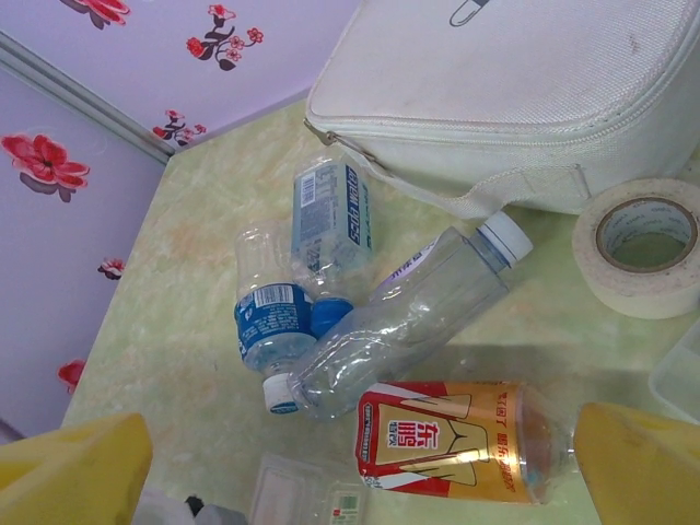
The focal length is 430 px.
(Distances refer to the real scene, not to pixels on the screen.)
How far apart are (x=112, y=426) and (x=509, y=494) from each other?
17.8cm

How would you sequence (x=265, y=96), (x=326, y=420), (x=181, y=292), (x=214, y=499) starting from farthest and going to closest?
(x=265, y=96), (x=181, y=292), (x=214, y=499), (x=326, y=420)

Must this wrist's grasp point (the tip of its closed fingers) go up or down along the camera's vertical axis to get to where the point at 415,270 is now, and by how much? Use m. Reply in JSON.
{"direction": "up", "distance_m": 0.032}

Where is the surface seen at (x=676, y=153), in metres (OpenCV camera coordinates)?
(0.177, -0.060, 0.231)

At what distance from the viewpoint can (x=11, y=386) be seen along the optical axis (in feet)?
1.96

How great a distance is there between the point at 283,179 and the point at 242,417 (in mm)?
262

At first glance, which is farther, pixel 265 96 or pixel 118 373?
pixel 265 96

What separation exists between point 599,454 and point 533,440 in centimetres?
12.4

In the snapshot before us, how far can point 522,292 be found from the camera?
274 mm

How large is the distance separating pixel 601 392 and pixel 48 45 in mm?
784

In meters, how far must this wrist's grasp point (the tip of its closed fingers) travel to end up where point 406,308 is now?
0.17

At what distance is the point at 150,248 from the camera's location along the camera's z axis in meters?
0.63

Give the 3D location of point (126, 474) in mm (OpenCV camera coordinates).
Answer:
(-46, 43, 86)

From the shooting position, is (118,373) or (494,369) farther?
(118,373)

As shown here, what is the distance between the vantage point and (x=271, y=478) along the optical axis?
331 millimetres

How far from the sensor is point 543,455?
198 millimetres

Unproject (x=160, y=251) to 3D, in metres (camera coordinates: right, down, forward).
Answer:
(-0.277, -0.018, 0.609)

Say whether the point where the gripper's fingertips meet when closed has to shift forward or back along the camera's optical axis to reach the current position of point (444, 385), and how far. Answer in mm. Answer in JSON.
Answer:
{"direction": "forward", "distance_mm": 137}

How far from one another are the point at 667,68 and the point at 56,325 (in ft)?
2.54

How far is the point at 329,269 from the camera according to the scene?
32.0 cm

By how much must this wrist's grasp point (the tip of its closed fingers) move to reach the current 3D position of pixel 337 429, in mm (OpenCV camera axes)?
(-13, 86, 222)

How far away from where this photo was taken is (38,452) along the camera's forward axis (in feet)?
0.24

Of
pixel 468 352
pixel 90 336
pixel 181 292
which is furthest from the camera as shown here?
pixel 90 336

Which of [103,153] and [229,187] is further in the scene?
[103,153]

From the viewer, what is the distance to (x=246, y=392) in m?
0.39

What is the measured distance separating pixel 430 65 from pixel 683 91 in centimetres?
14.0

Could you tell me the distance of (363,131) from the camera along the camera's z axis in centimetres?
29.6
